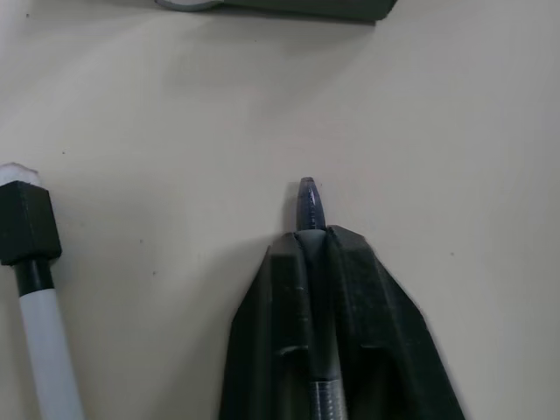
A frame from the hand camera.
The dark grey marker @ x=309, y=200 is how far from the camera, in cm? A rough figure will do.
10 centimeters.
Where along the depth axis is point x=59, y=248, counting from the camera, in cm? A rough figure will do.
11 centimeters.
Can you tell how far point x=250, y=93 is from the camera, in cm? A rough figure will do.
12 centimeters.
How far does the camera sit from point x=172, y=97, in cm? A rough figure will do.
12 centimeters.
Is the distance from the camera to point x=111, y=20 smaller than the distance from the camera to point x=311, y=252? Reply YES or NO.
NO.
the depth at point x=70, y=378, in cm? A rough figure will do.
9 centimeters.
